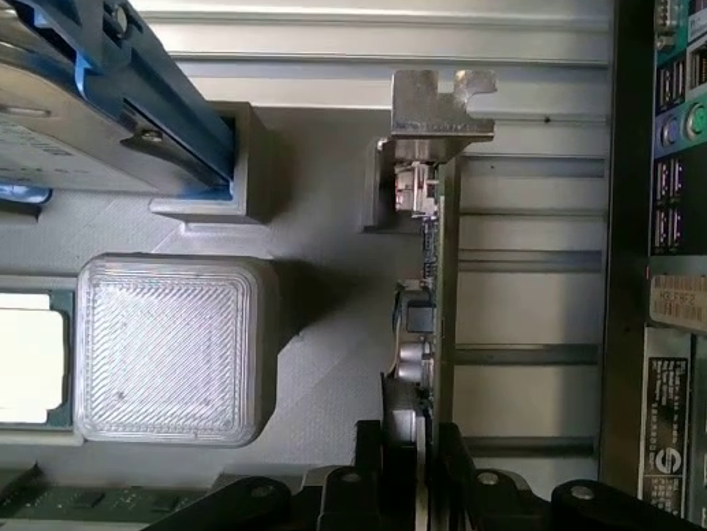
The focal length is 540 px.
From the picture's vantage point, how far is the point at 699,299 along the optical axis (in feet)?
0.582

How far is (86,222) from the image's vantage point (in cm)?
22.0

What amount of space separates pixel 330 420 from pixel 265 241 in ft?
0.258

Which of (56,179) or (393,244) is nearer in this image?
(56,179)

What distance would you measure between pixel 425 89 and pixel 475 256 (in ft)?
0.367

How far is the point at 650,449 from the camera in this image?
20.8 cm

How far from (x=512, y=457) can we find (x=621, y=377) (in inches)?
2.21

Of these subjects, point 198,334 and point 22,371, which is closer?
point 198,334

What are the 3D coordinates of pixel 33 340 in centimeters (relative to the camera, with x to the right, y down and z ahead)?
(-12.2, 2.8, 20.6)

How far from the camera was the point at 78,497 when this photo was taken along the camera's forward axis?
20.9cm

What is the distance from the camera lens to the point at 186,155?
149 mm

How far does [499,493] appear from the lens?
10.0 centimetres

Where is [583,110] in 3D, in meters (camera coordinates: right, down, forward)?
(0.097, -0.065, 0.224)

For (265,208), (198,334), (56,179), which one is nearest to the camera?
(198,334)

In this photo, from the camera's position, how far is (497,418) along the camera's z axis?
226 mm

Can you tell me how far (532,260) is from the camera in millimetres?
225

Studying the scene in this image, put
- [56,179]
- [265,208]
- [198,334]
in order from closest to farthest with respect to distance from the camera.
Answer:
1. [198,334]
2. [56,179]
3. [265,208]

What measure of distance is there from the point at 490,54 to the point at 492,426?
157 mm

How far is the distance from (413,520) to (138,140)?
114 mm

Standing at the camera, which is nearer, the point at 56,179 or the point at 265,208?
the point at 56,179

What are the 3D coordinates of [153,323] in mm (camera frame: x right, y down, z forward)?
(-29, 9, 80)

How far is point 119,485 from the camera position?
0.720ft

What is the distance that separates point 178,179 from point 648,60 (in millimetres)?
183
